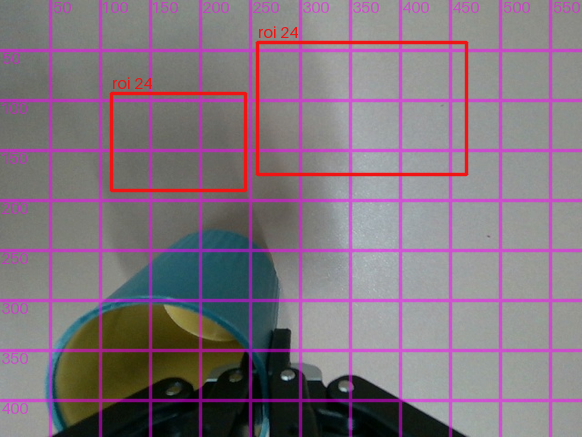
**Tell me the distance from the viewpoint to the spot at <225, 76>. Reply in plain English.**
The spot at <225, 76> has a depth from the camera of 0.191 m.

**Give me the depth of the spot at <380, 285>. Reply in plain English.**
The camera sees the spot at <380, 285> at a depth of 0.214 m.

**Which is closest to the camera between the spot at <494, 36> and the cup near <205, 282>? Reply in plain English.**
Between the spot at <494, 36> and the cup near <205, 282>, the lens is nearest to the cup near <205, 282>.

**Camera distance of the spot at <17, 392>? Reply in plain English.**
The distance from the camera to the spot at <17, 392> is 0.234 m.

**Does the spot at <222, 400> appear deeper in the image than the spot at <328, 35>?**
No.

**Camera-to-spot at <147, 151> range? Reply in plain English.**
The range from the camera to the spot at <147, 151> is 0.200 m.

